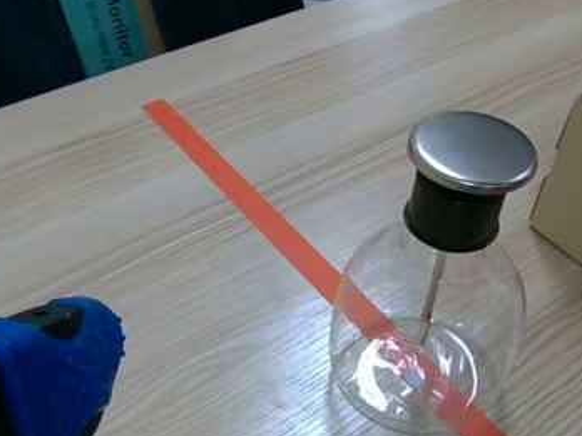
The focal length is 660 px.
Which lies at a shorter distance from the camera: pixel x=326, y=251 or the flask near x=425, y=323?
flask near x=425, y=323
How far does the camera sit from pixel x=102, y=4 in centimeters? Digits only.
61.7
how far away is pixel x=256, y=329 from the camera in this shot
In centimeters, please. Digits only.
37.6
Which one is closer up, pixel x=393, y=151 or pixel x=328, y=304?
pixel x=328, y=304
Could you estimate how far pixel x=92, y=12 is from the camera in centimeters? Digits only.
61.5
